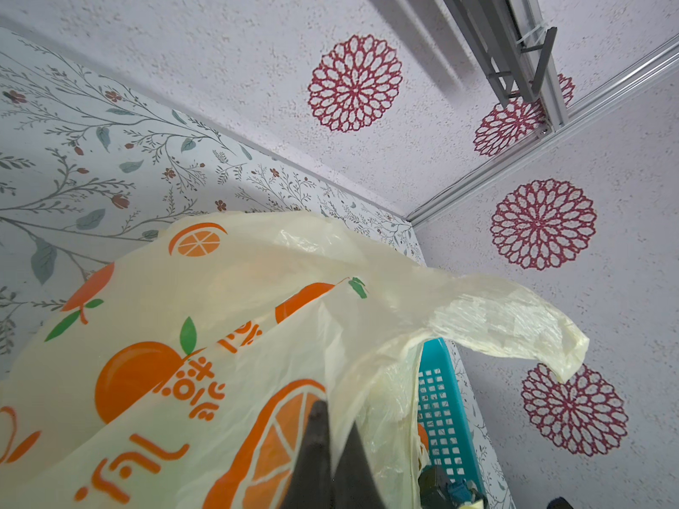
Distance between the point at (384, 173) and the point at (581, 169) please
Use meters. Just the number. 0.445
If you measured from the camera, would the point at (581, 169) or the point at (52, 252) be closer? point at (52, 252)
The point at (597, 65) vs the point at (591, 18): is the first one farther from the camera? Yes.
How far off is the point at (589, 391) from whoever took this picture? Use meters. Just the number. 0.593
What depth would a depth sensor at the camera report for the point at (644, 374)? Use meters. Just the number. 0.545
